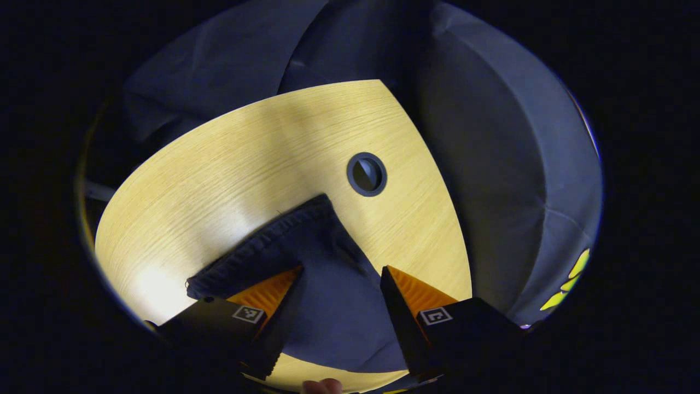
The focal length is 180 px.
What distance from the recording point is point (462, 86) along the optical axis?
15.4cm

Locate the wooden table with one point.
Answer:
(263, 148)

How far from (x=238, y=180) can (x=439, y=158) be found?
306 millimetres

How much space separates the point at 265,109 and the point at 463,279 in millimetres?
528

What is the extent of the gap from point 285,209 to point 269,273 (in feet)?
0.229

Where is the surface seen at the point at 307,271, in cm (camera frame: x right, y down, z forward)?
(-3.8, 7.5, 14.6)

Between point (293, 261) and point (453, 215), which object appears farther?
point (453, 215)

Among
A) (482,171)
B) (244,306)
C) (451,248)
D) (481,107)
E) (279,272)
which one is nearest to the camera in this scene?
(244,306)

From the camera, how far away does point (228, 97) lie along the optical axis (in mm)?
326

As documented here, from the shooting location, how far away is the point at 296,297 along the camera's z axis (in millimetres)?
115

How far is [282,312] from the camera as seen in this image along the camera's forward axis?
0.080m

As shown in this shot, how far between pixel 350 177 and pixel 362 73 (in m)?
0.270

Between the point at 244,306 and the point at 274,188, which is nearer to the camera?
the point at 244,306

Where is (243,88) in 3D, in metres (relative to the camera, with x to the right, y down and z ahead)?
(-0.282, -0.342, 0.312)

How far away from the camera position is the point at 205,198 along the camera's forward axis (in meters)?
0.122

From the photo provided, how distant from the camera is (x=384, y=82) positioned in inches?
9.92

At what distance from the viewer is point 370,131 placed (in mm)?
214

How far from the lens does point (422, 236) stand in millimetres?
241
